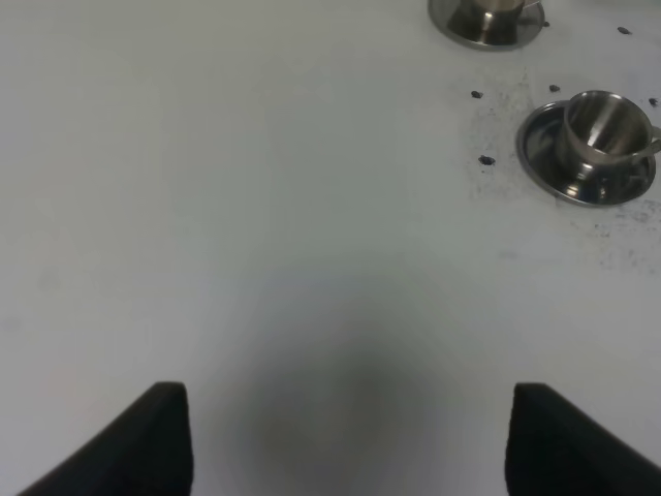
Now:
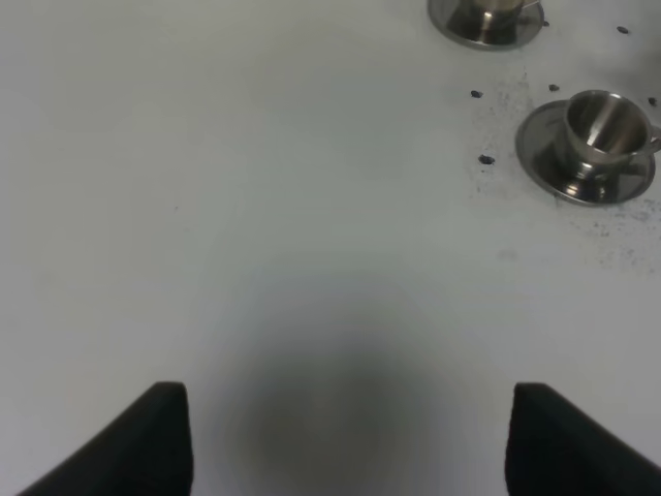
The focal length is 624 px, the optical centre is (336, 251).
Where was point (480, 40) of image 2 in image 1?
[481, 41]
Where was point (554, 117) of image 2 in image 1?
[554, 118]
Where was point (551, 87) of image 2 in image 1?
[551, 87]
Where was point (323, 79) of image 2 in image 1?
[323, 79]
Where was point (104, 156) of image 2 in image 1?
[104, 157]
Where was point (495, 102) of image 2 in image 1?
[495, 103]
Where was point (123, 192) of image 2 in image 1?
[123, 193]
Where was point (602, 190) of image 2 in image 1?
[603, 191]
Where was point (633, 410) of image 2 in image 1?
[634, 412]
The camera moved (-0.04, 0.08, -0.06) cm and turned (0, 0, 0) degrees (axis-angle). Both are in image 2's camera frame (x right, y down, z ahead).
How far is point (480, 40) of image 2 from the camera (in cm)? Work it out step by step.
Same point in image 1: (481, 41)
Lens distortion: small
Corrected for the turn = (481, 41) rotated by (0, 0, 0) degrees = (481, 41)
Shift in x = 481 - 480 = 1 px, too small to triangulate
Estimated depth ≈ 49.2 cm
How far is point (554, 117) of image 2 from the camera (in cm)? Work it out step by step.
Same point in image 1: (554, 118)
Lens distortion: small
Corrected for the turn = (554, 118) rotated by (0, 0, 0) degrees = (554, 118)
Shift in y = 118 - 117 = 1 px, too small to triangulate
Estimated depth ≈ 44.5 cm
